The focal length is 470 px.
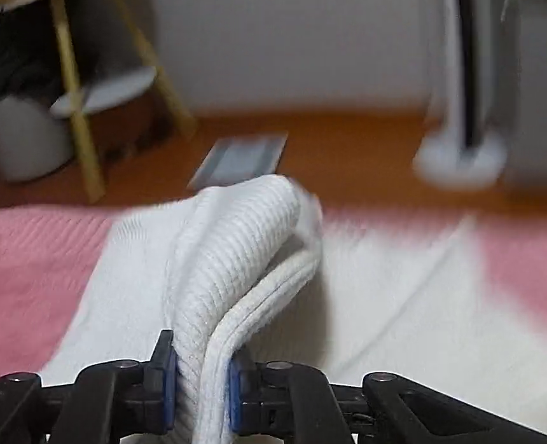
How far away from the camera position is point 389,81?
1602 millimetres

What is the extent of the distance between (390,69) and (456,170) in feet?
1.500

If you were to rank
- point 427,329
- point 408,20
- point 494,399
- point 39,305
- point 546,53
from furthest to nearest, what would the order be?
point 408,20, point 546,53, point 39,305, point 427,329, point 494,399

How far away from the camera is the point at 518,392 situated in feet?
0.625

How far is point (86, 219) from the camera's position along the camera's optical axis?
0.379 metres

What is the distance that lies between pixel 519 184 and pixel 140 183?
1229 mm

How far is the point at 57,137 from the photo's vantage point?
1695mm

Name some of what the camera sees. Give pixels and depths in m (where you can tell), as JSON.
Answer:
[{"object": "yellow-legged side table", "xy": [67, 56], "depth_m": 1.369}, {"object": "white ribbed garment", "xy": [245, 260]}]

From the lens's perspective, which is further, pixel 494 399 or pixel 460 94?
pixel 460 94

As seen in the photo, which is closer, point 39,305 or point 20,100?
point 39,305

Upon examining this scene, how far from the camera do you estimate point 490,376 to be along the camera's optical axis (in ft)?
0.663

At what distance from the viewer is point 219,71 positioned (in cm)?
172.1

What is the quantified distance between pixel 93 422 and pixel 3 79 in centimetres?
179.4

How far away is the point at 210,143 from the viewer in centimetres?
176.5

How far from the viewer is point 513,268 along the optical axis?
26.9cm

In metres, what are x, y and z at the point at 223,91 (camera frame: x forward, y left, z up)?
(1.764, 0.183, 0.502)

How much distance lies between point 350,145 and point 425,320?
55.72 inches

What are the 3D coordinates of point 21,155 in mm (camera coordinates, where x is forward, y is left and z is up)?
(1633, 966, 266)
